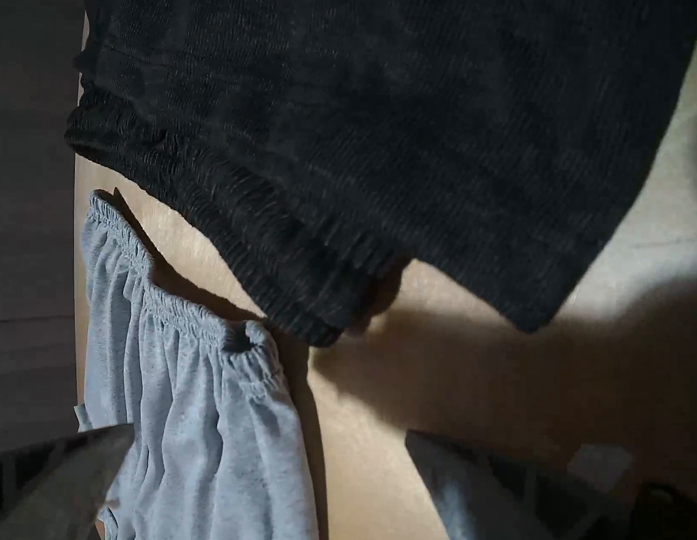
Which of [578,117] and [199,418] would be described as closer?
[578,117]

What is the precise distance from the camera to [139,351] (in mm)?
241

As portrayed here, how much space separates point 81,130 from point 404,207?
0.857ft

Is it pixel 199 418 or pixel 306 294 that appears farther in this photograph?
pixel 199 418

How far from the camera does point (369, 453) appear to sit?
0.447 ft

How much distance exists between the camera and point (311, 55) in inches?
4.84

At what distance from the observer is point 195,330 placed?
0.631ft

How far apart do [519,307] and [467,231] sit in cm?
1.9

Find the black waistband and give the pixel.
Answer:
(260, 227)

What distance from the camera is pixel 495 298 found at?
0.092 metres

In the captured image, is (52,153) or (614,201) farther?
(52,153)

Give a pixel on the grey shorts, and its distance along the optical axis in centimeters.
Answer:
(218,486), 19.6 centimeters

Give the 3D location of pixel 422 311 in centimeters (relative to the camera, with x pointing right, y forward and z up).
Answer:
(2.1, 12.2, -1.2)

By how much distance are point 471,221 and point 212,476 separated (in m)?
0.191

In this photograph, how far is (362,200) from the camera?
98mm

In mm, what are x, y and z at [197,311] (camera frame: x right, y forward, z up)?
(-69, 183, -18)

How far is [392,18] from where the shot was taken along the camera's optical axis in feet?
0.334

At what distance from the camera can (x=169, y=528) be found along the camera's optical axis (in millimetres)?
256

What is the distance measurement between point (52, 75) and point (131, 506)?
85.7 centimetres
